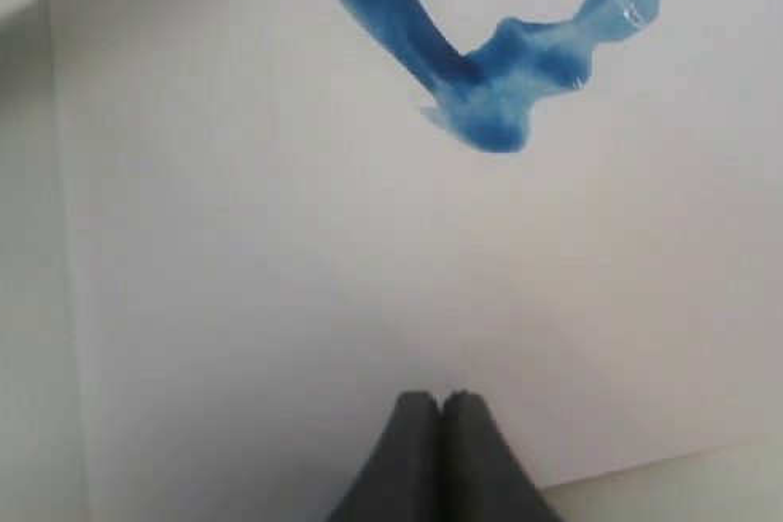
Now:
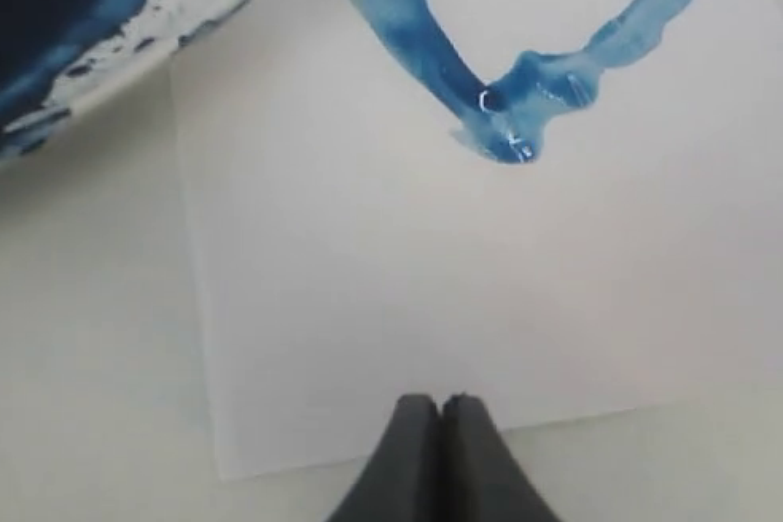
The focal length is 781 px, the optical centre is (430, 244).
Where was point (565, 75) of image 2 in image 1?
[553, 49]
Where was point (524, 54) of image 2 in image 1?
[505, 22]
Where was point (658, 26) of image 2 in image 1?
out of view
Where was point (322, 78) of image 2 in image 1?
[259, 38]
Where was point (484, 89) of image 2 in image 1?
[460, 61]
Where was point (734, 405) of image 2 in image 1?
[751, 449]
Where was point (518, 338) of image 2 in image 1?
[502, 373]
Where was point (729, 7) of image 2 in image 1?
out of view
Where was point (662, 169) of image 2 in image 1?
[663, 163]
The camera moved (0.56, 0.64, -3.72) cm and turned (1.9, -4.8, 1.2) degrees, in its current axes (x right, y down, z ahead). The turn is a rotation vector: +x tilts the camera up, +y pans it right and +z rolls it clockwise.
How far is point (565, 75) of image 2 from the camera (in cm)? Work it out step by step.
In image 1: (553, 49)
Lens distortion: small
With the camera's turn undone = (553, 49) rotated by (-1.9, 4.8, -1.2) degrees = (616, 70)
Disparity in x = 616 − 565 = 51 px
Pixels from centre = 616 − 430 = 186 px
Depth = (focal length × move right − pixels from centre × move ahead) ÷ disparity = (781 × 0.56 − 186 × (-3.72)) ÷ 51 = (437.36 − (-691.92)) ÷ 51 = 1129.28 ÷ 51 = 22.1 cm
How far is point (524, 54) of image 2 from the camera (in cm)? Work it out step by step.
In image 1: (505, 22)
Lens distortion: small
With the camera's turn undone = (505, 22) rotated by (-1.9, 4.8, -1.2) degrees = (566, 45)
Disparity in x = 566 − 524 = 42 px
Pixels from centre = 566 − 430 = 136 px
Depth = (focal length × move right − pixels from centre × move ahead) ÷ disparity = (781 × 0.56 − 136 × (-3.72)) ÷ 42 = (437.36 − (-505.92)) ÷ 42 = 943.28 ÷ 42 = 22.5 cm
